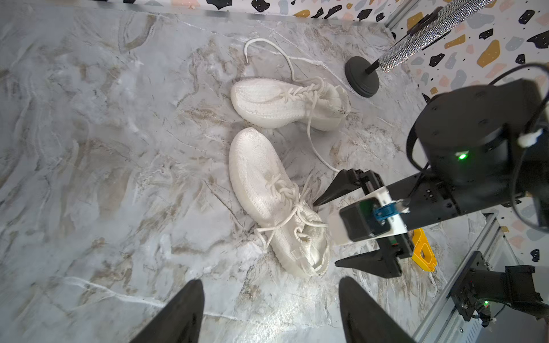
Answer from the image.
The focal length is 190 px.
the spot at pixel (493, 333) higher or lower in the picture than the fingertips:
lower
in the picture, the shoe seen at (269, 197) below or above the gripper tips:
above
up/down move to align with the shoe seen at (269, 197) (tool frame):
0.067 meters down
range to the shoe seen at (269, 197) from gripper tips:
0.198 meters
